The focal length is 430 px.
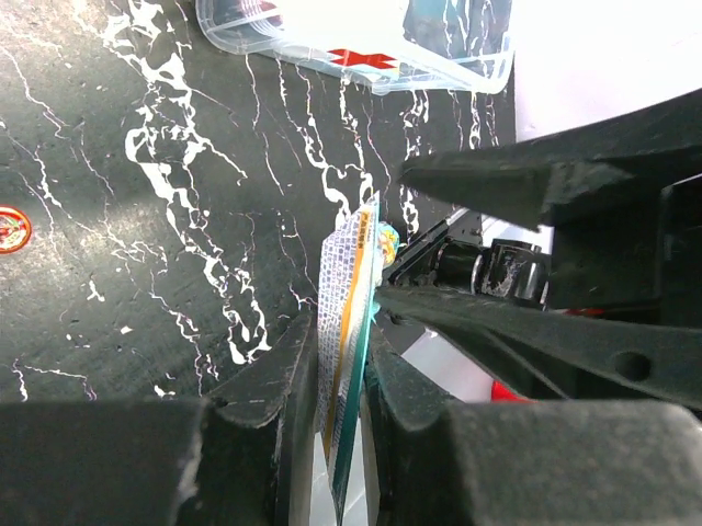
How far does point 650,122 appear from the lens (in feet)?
0.422

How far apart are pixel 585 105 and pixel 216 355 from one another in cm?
60.2

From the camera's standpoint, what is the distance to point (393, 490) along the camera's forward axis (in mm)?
62

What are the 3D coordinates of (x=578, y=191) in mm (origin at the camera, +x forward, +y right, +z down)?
(148, 81, -26)

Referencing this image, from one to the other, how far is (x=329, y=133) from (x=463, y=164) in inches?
9.96

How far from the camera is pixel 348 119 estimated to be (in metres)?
0.396

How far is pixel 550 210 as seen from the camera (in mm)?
165

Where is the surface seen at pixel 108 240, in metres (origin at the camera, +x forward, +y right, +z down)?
(0.271, -0.149, -0.016)

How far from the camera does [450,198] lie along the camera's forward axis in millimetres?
173

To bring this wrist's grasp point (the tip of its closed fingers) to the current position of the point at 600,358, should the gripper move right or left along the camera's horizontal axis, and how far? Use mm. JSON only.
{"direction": "right", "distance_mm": 72}

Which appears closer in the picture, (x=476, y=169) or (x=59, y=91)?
(x=476, y=169)

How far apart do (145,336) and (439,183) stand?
0.785 ft

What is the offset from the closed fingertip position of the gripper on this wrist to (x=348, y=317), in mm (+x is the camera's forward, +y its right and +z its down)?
(-35, 3, -5)

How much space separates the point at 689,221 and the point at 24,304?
317 millimetres

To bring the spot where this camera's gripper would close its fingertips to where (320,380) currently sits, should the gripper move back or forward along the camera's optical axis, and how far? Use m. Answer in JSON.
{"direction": "back", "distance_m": 0.027}

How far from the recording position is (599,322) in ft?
0.398

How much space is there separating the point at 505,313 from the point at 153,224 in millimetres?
241

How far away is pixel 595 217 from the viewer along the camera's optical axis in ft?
0.545

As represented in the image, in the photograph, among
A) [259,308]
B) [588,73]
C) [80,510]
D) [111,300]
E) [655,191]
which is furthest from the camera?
[588,73]

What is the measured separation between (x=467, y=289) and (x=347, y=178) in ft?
0.688

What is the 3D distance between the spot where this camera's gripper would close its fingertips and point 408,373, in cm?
6.1

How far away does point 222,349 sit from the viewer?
1.154 feet

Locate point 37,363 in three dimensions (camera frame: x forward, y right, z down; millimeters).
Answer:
(257, -185, 59)

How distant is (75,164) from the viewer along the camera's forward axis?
24.9 cm

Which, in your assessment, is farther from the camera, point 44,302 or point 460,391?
point 460,391

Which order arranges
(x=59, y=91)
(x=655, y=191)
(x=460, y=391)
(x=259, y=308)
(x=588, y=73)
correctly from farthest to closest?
1. (x=460, y=391)
2. (x=588, y=73)
3. (x=259, y=308)
4. (x=59, y=91)
5. (x=655, y=191)

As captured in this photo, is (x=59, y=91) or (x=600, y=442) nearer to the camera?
(x=600, y=442)
